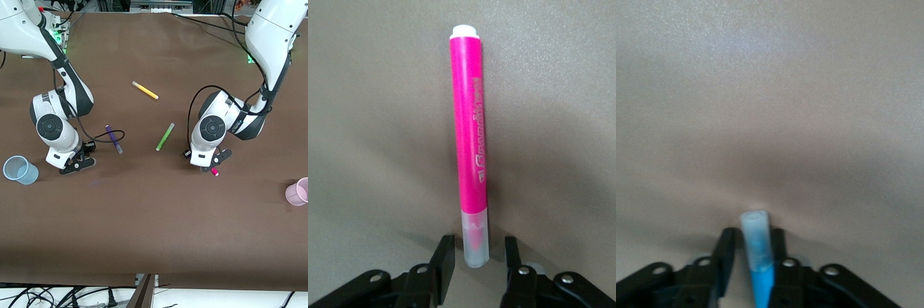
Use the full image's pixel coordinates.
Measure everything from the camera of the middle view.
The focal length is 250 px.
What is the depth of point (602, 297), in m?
0.096
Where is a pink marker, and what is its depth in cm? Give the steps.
Location: (469, 128)
Opposite edges: (464, 24), (479, 267)
Size in the image = sqrt((479 - 464)**2 + (267 - 24)**2) = 243 px
True size ~ 13.3 cm
Distance from the camera = focal length * true size / size in the image = 250 * 13.3 / 243 = 13.7 cm
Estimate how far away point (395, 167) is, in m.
0.150
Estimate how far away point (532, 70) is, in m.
0.128
